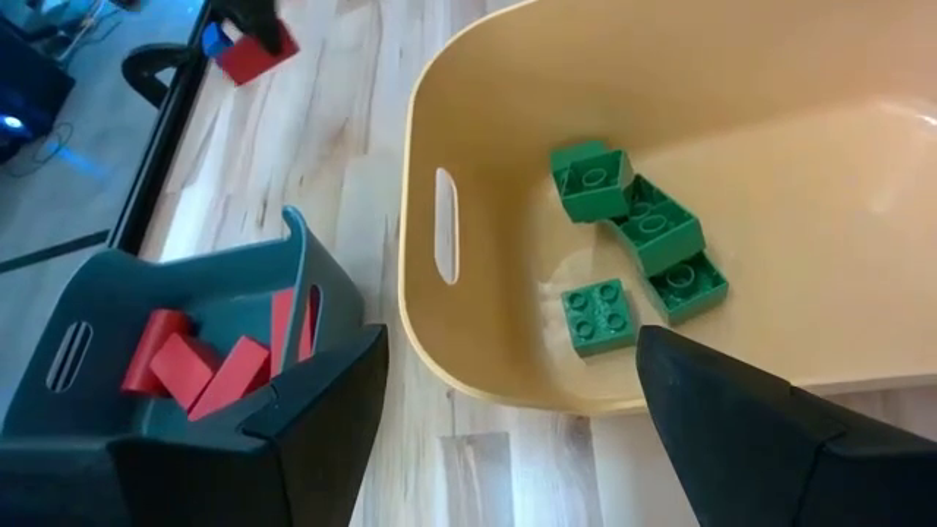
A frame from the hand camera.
**Question:** If a hook dragged the yellow tray at (759, 97) horizontally until it lined up with the picture's centre, would it move right or left?
(1) left
(2) right
**Answer:** 1

**Question:** If you cut the picture in two and binned the half with the part of the yellow tray at (759, 97), which half, right or left, did you bin?
(1) left
(2) right
**Answer:** 2

